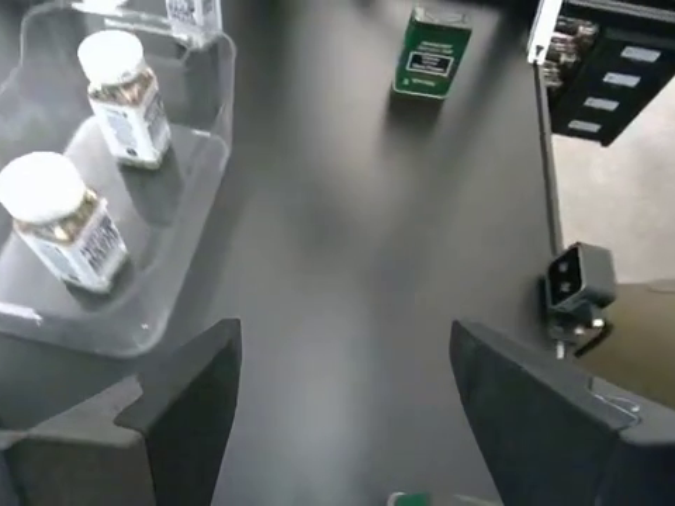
Since the green rectangular tin at (438, 33) won't move, the white-lidded jar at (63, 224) must go to the right in the image to meet it.
depth from camera, the lid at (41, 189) vs the green rectangular tin at (438, 33): closer
Left/right direction to push the green rectangular tin at (438, 33) to the lid: left.
the depth move for the white-lidded jar to reach the green rectangular tin at (438, 33), relative to the camera, is farther
Along the image's vertical axis, the green rectangular tin at (438, 33) is displaced from the lid in this direction: up.
Vertical direction of the white-lidded jar from the green rectangular tin at (438, 33) in the frame: down
